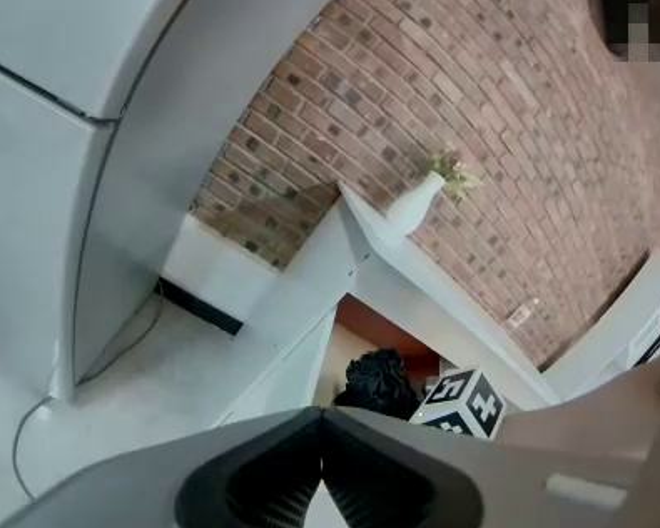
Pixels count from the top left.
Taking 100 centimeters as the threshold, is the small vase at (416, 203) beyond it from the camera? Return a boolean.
False
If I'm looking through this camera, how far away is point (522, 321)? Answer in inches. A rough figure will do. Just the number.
44
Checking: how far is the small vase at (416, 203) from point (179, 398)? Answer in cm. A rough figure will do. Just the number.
95
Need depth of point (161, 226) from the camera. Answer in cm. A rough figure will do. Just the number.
60
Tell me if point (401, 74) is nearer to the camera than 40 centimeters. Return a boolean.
False
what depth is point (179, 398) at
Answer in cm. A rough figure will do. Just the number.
64
